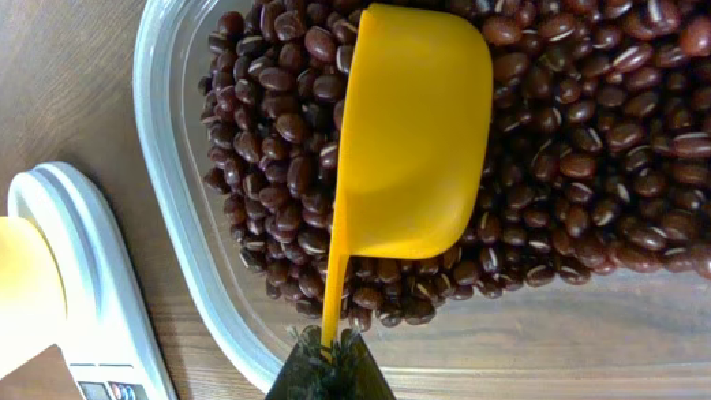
Question: depth from camera for the surface at 126,346
Use cm.
Answer: I'd say 29.8 cm.

Question: Which one is more in the foreground, the surface at 653,397 or the surface at 591,268?
Answer: The surface at 591,268 is nearer.

Question: What's the range from the camera to the surface at 657,161 (cm)?
Answer: Roughly 9.6 cm from the viewpoint.

Question: Depth estimate for the surface at 382,183, please. Use cm.
Answer: Its depth is about 9.4 cm.

Question: Report the depth value at the surface at 414,27. Use cm.
Answer: Looks like 9.5 cm.

Question: dist the surface at 653,397 to the surface at 657,161 (cm)?
Answer: Around 7.7 cm.

